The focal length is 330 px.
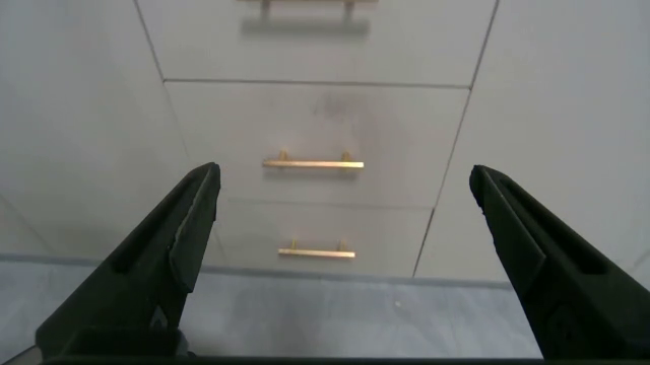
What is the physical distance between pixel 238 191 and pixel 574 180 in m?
0.55

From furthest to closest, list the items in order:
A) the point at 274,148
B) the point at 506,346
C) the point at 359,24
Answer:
the point at 506,346 → the point at 274,148 → the point at 359,24

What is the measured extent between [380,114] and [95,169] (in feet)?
1.63

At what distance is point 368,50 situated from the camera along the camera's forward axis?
38.8 centimetres

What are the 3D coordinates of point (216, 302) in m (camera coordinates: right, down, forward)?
(-0.256, 0.290, 0.790)

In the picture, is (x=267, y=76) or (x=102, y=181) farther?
(x=102, y=181)

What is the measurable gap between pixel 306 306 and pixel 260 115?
497 millimetres

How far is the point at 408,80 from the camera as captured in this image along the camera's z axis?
0.41 metres

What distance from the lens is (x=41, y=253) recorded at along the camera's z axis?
2.799 ft

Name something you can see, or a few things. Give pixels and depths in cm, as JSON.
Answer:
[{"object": "drawer fronts", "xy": [315, 142], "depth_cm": 49.1}]

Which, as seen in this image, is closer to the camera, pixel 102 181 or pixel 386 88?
pixel 386 88

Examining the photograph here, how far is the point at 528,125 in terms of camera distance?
44.9 cm

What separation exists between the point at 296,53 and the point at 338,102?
8.5 cm

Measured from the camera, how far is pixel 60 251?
2.738 feet

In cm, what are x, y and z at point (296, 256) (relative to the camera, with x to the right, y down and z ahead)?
(-6.3, 16.6, 73.6)

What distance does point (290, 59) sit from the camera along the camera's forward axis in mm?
402

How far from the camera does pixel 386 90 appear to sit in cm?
42.4

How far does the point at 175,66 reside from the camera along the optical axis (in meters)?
0.42
